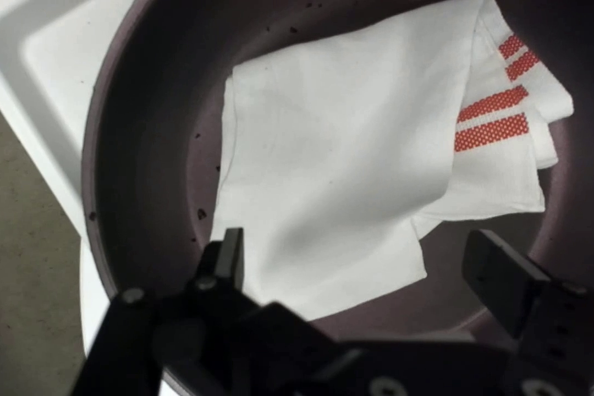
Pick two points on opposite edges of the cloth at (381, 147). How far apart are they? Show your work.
Physical span: about 15.1 cm
Endpoints: (342, 35), (423, 265)
Apparent span = sqrt((423 - 342)^2 + (265 - 35)^2) = 244 px
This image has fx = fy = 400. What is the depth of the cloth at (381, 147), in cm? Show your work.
Depth = focal length * physical span / apparent span = 400 * 15.1 / 244 = 24.8 cm
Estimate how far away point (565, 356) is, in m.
0.085
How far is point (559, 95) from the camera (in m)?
0.200
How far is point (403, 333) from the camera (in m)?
0.272
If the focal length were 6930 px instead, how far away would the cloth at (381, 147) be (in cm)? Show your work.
Depth = focal length * physical span / apparent span = 6930 * 15.1 / 244 = 428.9 cm
